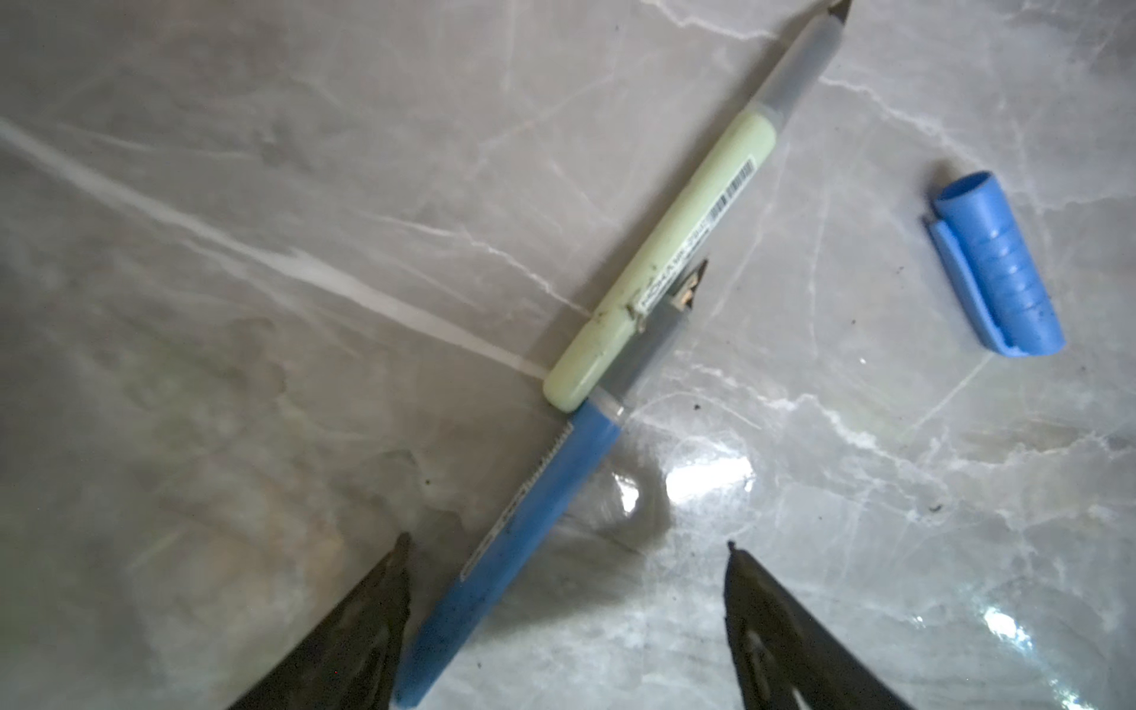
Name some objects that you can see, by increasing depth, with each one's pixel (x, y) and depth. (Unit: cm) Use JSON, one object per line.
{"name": "light green fountain pen", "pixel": [749, 139], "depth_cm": 9.5}
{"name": "blue fountain pen", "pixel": [590, 433], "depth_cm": 9.6}
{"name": "blue pen cap", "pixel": [976, 235], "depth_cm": 11.2}

